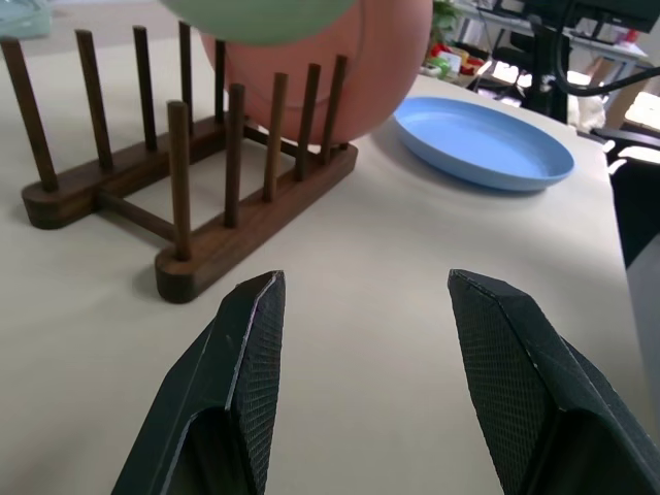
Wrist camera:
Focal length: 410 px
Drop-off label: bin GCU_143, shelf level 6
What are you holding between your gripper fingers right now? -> Nothing, the gripper is empty
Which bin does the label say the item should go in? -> GCU_143
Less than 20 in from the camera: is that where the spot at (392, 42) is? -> yes
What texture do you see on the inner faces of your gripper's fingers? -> A fine, grid-like texture
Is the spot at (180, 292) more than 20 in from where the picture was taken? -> no
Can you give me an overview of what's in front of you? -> A dark wooden rack with upright pegs stands on a pale tabletop, with a pink round item and a green one at the rack. A blue plate lies flat on the table further back. Beyond the table is a cluttered room with a desk and some dark equipment.
